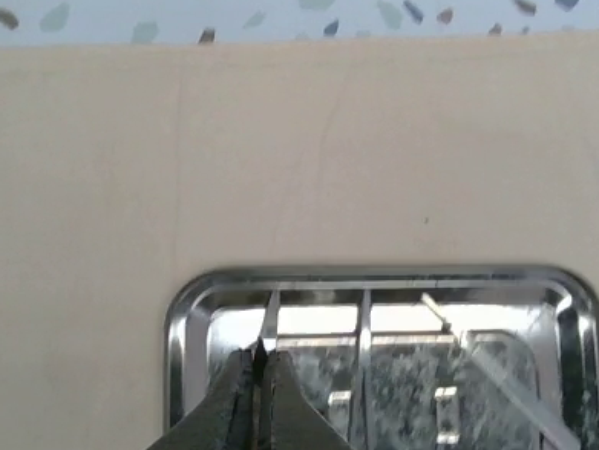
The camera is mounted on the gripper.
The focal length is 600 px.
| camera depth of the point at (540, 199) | 35.3 cm |
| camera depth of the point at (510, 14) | 37.8 cm |
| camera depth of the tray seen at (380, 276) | 33.0 cm |
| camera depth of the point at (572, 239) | 35.1 cm |
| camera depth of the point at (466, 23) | 37.3 cm |
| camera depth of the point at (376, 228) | 33.7 cm |
